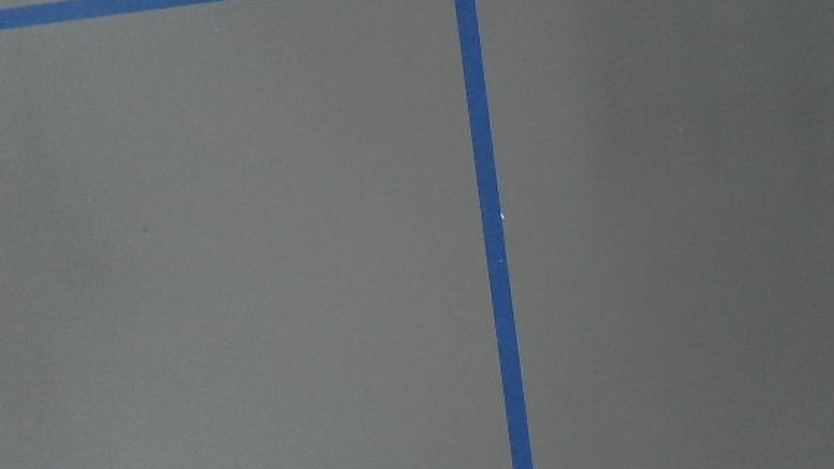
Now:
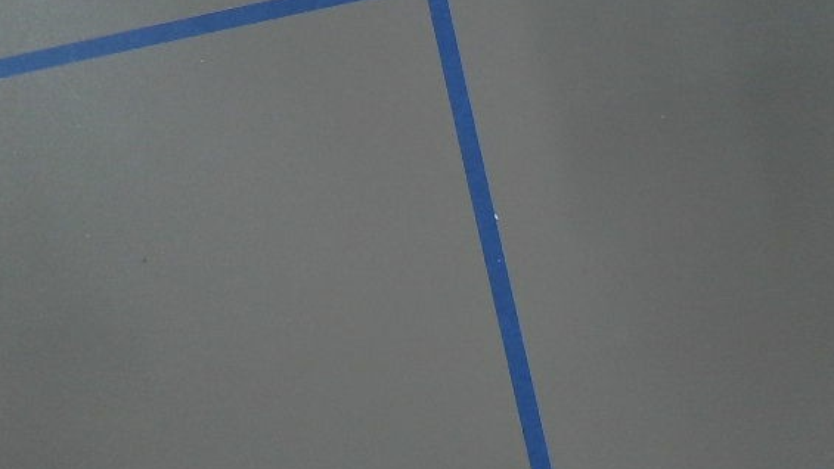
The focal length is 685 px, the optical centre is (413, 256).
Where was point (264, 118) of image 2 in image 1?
[276, 95]
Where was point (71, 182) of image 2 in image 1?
[74, 143]
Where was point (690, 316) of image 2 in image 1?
[684, 331]
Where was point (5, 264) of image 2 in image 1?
[3, 222]
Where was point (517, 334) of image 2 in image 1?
[512, 334]
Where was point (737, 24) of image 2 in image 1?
[767, 39]
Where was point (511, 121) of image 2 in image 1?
[526, 120]
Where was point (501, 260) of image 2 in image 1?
[502, 260]
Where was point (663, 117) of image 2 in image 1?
[681, 129]
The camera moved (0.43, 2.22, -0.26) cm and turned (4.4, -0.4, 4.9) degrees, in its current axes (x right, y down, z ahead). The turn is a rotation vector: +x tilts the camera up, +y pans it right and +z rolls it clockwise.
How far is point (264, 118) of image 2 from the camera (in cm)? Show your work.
In image 1: (276, 95)
Lens distortion: small
With the camera's turn undone = (276, 95) rotated by (-4.4, 0.4, -4.9) degrees = (272, 162)
Shift in y = 162 − 118 = 44 px
Pixels from centre = 162 − 256 = -94 px
Depth = (focal length × move down − pixels from centre × move ahead) ÷ shift = (685 × 2.22 − (-94) × (-0.26)) ÷ 44 = (1520.7 − 24.44) ÷ 44 = 1496.26 ÷ 44 = 34.0 cm
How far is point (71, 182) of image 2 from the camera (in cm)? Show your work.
In image 1: (74, 143)
Lens distortion: small
With the camera's turn undone = (74, 143) rotated by (-4.4, 0.4, -4.9) degrees = (77, 225)
Shift in y = 225 − 182 = 43 px
Pixels from centre = 225 − 256 = -31 px
Depth = (focal length × move down − pixels from centre × move ahead) ÷ shift = (685 × 2.22 − (-31) × (-0.26)) ÷ 43 = (1520.7 − 8.06) ÷ 43 = 1512.64 ÷ 43 = 35.2 cm
